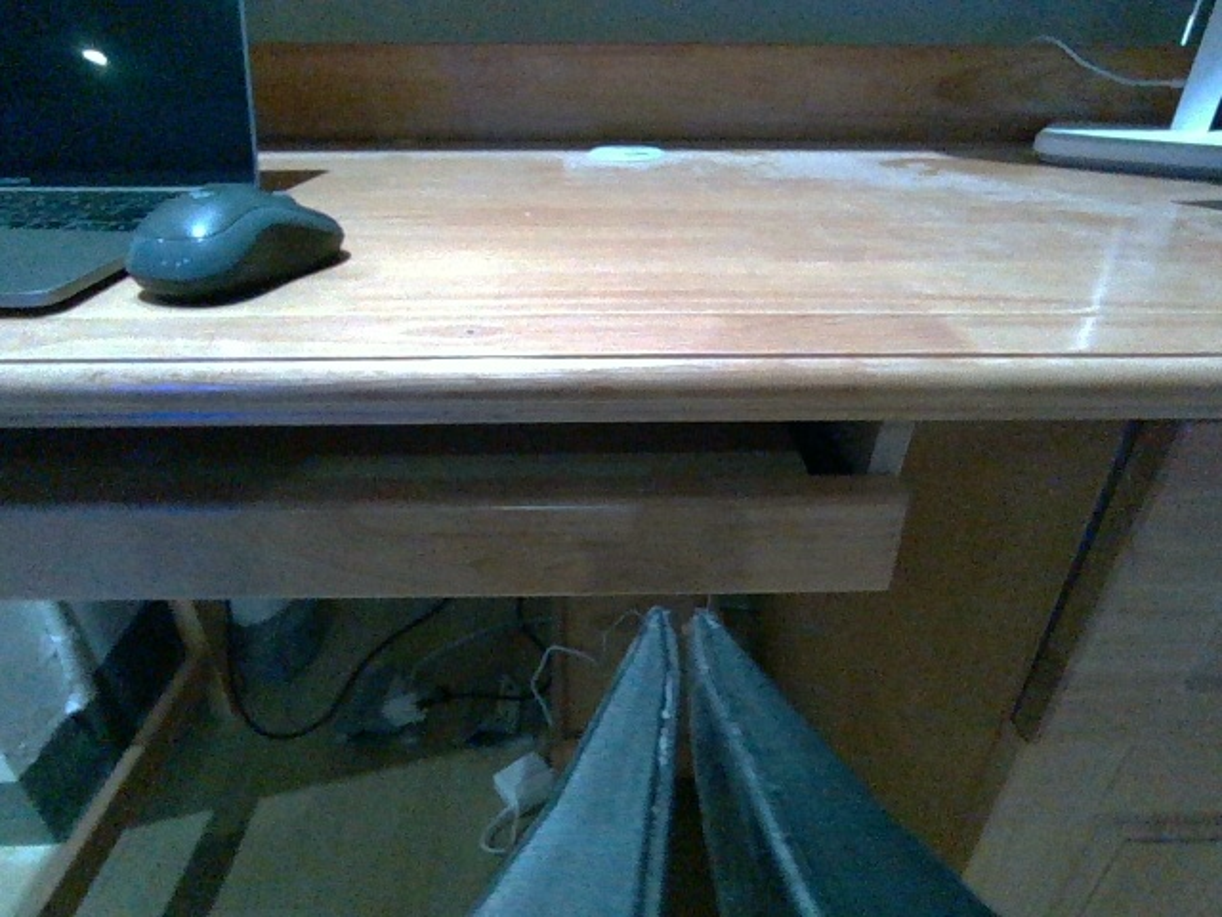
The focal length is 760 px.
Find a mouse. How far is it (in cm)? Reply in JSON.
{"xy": [218, 239], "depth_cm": 30.9}
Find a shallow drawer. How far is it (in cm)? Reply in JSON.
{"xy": [443, 511], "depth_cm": 30.2}
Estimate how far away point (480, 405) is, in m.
0.27
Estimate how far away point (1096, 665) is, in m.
0.37
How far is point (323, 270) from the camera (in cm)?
35.8
